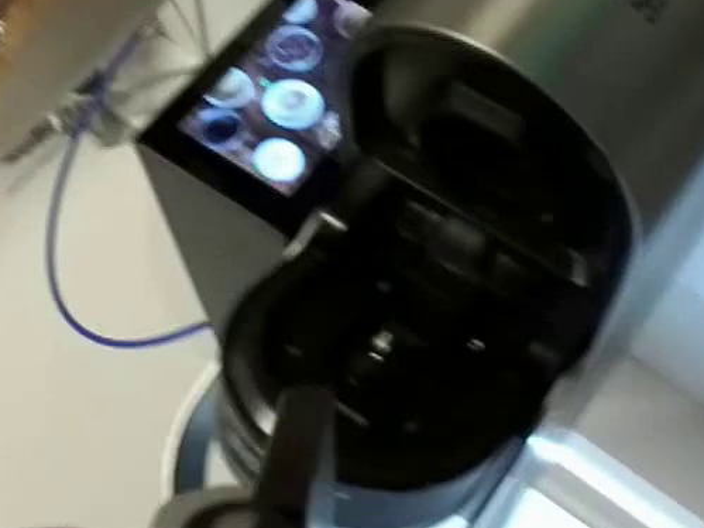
estimated depth of the surface at (670, 93): 31.0 cm
the surface at (636, 84) depth estimate: 30.1 cm
more distant: the surface at (505, 442) or the surface at (572, 439): the surface at (572, 439)
